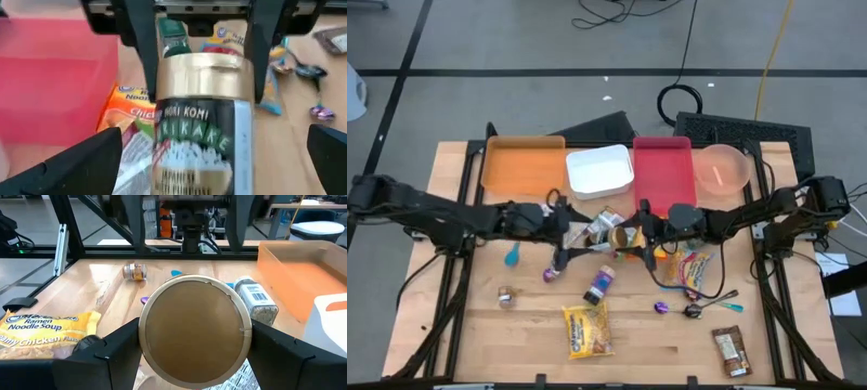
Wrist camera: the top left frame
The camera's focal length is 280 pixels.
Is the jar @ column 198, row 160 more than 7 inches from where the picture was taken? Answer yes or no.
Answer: No
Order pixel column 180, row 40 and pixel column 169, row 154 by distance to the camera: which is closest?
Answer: Pixel column 169, row 154
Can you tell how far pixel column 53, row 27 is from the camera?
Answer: 16.8 inches
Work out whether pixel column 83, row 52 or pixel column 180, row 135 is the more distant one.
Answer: Pixel column 83, row 52
